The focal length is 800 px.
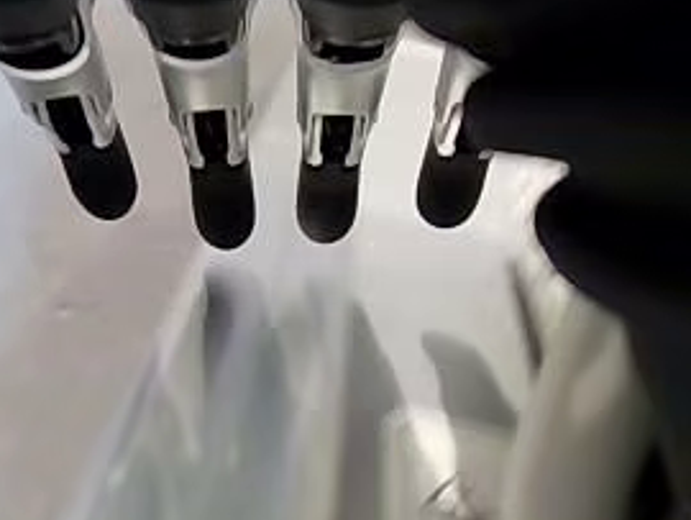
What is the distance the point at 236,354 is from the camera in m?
0.194

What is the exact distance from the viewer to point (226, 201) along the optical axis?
17.8 cm

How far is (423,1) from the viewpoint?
2.37 inches

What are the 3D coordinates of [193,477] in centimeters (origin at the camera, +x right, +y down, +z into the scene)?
(-2.3, 3.3, 11.6)

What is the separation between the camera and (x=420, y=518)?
164 millimetres

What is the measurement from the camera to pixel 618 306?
72 mm

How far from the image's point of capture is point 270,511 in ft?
0.495

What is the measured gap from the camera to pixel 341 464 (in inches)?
6.80

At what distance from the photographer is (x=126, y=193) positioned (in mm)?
177

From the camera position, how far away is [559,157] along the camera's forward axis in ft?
0.230
